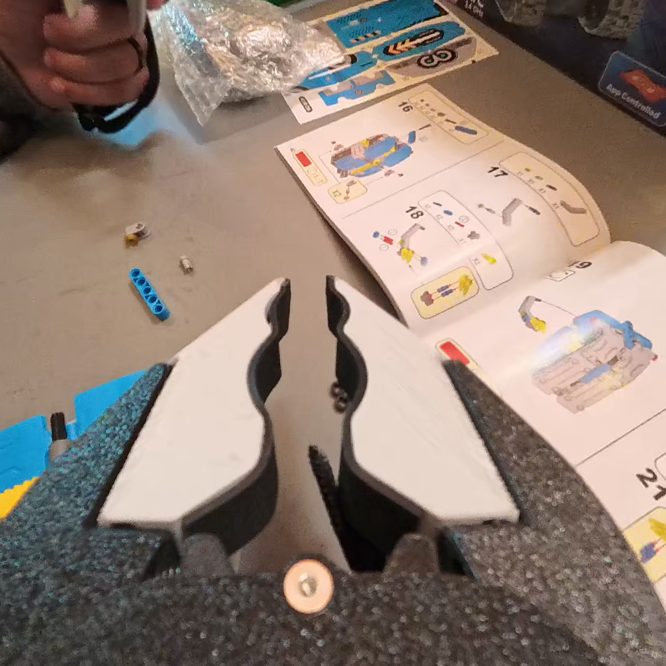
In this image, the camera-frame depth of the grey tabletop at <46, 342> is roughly 9.2 inches.
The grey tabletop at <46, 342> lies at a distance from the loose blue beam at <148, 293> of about 2.6 inches.
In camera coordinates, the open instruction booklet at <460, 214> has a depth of 9.1 inches.
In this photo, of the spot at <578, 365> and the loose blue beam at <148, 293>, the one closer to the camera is the spot at <578, 365>.
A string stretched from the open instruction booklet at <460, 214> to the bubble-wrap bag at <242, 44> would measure 8.0 inches.
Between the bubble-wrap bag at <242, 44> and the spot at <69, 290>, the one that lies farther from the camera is the bubble-wrap bag at <242, 44>.
